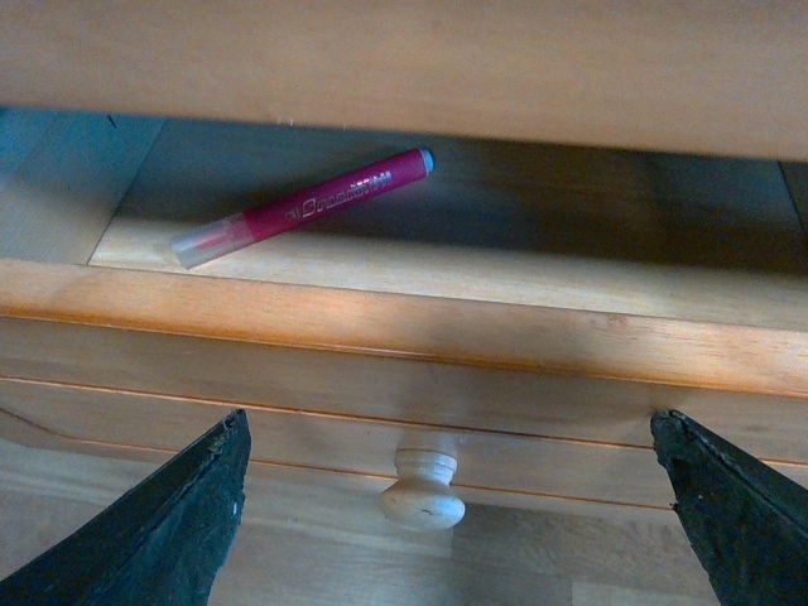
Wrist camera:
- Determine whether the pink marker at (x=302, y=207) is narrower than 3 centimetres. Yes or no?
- Yes.
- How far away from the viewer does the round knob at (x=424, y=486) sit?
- Approximately 12.8 centimetres.
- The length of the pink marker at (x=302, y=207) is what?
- Approximately 12.6 centimetres.
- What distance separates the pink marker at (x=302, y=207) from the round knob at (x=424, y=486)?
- Approximately 14.9 centimetres.
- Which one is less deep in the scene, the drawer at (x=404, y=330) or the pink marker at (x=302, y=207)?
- The drawer.
